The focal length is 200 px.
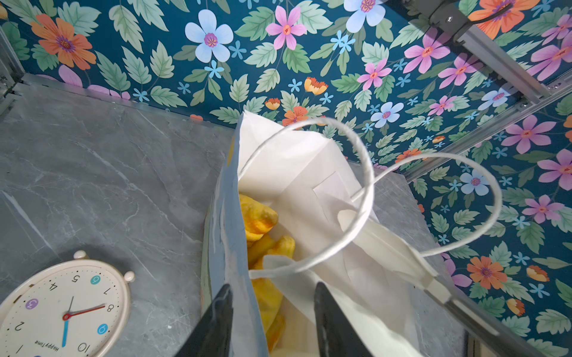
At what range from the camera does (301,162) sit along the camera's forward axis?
0.265m

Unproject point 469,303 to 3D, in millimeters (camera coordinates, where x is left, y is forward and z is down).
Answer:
(-130, 133, 77)

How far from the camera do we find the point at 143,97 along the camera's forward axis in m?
0.470

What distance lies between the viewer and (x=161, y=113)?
48.2cm

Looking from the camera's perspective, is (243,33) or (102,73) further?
(102,73)

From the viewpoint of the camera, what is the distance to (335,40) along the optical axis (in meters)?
0.411

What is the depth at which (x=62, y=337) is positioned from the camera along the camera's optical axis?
233 millimetres

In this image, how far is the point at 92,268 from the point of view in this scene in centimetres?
27.3

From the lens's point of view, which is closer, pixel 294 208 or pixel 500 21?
pixel 294 208

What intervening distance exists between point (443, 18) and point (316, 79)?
239 mm

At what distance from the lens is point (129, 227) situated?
0.338m

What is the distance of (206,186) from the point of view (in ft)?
1.418

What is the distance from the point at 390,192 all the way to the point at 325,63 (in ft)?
1.641

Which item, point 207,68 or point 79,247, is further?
point 207,68

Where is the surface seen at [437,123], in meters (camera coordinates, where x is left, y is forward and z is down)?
(-0.514, 0.628, -0.169)

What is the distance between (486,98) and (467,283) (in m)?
0.539

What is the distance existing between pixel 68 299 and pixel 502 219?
3.308ft

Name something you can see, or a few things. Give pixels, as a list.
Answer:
- cord handles (368,185)
